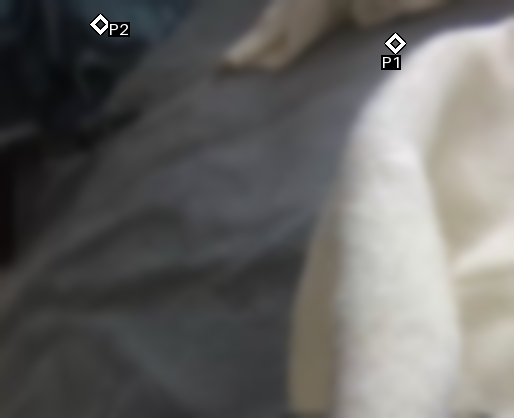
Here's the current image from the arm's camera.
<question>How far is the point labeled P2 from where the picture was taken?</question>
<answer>0.604 m.</answer>
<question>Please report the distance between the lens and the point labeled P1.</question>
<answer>0.332 m.</answer>
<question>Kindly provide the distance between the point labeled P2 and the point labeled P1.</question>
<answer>0.394 m.</answer>
